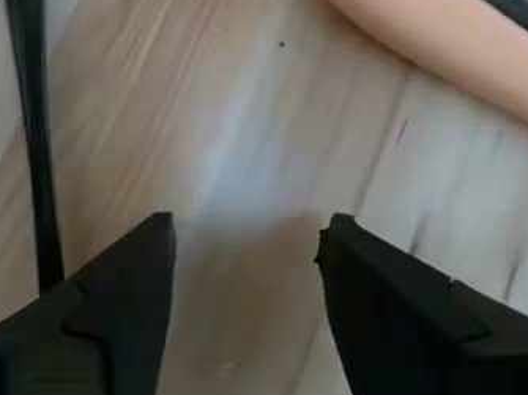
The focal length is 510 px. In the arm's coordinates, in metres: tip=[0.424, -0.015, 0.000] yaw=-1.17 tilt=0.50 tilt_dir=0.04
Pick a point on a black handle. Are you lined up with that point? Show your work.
Black handle: pixel (29, 52)
Spot straight below the gripper: (246, 237)
Gap right in the image ≈ -0.045 m
Gap up in the image ≈ 0.037 m
Image right, in the arm's axes = (cos(yaw), sin(yaw)) = (cos(-1.17), sin(-1.17)) = (0.390, -0.921)
Image up, in the arm's axes = (-sin(yaw), cos(yaw)) = (0.921, 0.390)
Move = gap right × image right + gap up × image up = -0.045 × (0.390, -0.921) + 0.037 × (0.921, 0.390) = (0.017, 0.056) m
New position = tip + move = (0.424, -0.015) + (0.017, 0.056) = (0.441, 0.041) m
Distance to move = √(0.017² + 0.056²) = 0.059 m
Lined up (within 0.02 m)? 0.059 ≥ 0.02, so no
